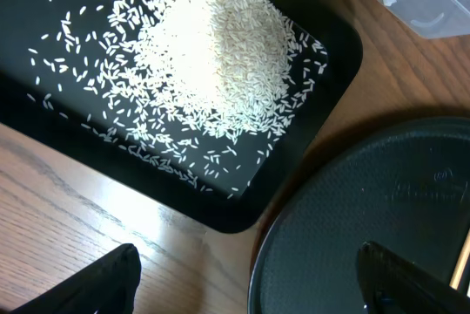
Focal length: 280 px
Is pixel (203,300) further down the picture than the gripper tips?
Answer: yes
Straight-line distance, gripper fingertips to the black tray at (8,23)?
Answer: 246 millimeters
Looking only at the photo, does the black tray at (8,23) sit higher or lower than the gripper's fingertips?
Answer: higher
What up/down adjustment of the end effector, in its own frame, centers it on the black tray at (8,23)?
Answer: up by 70 millimeters
